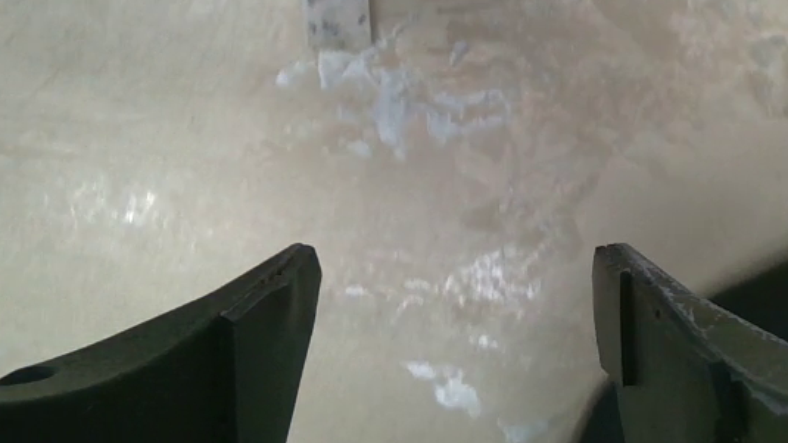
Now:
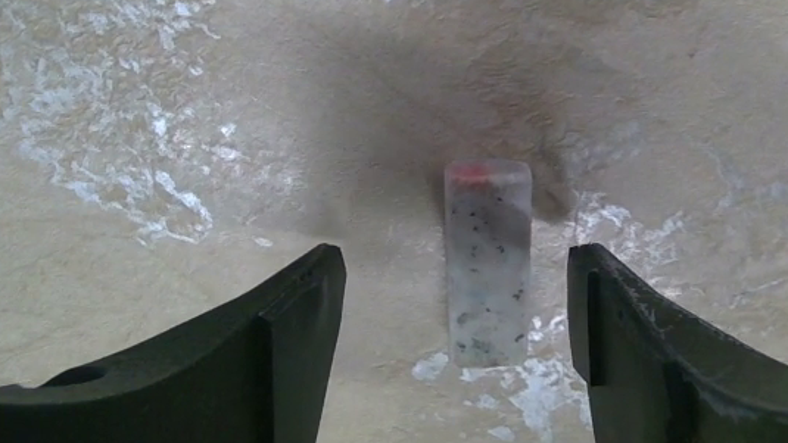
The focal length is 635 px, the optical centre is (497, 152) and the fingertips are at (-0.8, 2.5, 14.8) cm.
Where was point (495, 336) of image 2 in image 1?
[341, 17]
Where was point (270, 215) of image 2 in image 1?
out of view
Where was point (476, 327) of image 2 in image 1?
[324, 7]
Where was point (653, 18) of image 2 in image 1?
out of view
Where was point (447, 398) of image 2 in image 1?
[308, 109]
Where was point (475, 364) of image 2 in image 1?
[325, 45]
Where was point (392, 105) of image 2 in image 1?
out of view
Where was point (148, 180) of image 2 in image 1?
out of view
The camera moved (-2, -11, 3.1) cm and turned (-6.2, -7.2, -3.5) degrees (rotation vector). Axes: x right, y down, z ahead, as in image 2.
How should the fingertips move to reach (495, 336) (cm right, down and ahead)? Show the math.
Same point in image 1: (341, 17)
Lens distortion: small
With the camera's turn undone = (341, 17) rotated by (6.2, 7.2, 3.5) degrees = (431, -60)
Disparity in y = -60 - 336 = -396 px
Pixels from centre = -60 - 152 = -212 px
Depth = (focal length · move down - pixels from centre · move ahead) / disparity = (635 · (-11) - (-212) · 3.1) / (-396) = (-6985 - (-657.2)) / (-396) = -6327.8 / (-396) = 16.0 cm
Right of the camera = (x - centre x) · depth / focal length = (495 - 497) · 16.0 / 635 = -0.1 cm
Down from the camera = (y - centre y) · depth / focal length = (336 - 152) · 16.0 / 635 = 4.6 cm
Offset = (right, down, depth) - fingertips = (-0.1, 4.6, 16.0) - (-0.8, 2.5, 14.8) = (0.7, 2.1, 1.2) cm
Is that point where the fingertips would close? no
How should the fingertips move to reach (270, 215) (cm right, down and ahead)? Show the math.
Same point in image 1: out of view, so can't triangulate
Depth ≈ 15.5 cm
Right of the camera = (x - centre x) · depth / focal length = (270 - 497) · 15.5 / 635 = -5.5 cm
Down from the camera = (y - centre y) · depth / focal length = (215 - 152) · 15.5 / 635 = 1.5 cm
Offset = (right, down, depth) - fingertips = (-5.5, 1.5, 15.5) - (-0.8, 2.5, 14.8) = (-4.7, -1.0, 0.7) cm
Is that point where the fingertips would close? maybe
